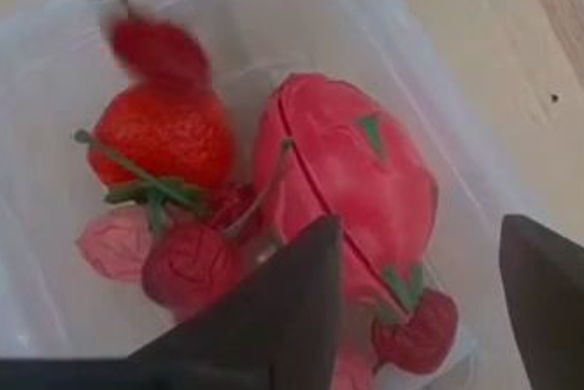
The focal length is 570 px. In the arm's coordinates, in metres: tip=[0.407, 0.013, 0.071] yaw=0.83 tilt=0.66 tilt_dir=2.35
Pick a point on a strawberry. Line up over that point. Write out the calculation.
Strawberry: at (413, 343)
Where the gripper would land: (410, 253)
Error right in the picture ≈ 0.002 m
Error up in the picture ≈ -0.023 m
Picture right, in the arm's axes = (cos(yaw), sin(yaw)) = (cos(0.83), sin(0.83)) = (0.675, 0.738)
Picture up, in the arm's axes = (-sin(yaw), cos(yaw)) = (-0.738, 0.675)
Move = error right × picture right + error up × picture up = 0.002 × (0.675, 0.738) + (-0.023) × (-0.738, 0.675) = (0.018, -0.014) m
New position = tip + move = (0.407, 0.013) + (0.018, -0.014) = (0.425, -0.001) m
Distance to move = √(0.018² + (-0.014)²) = 0.023 m
Lined up before the move (within 0.02 m)? 0.023 ≥ 0.02, so no
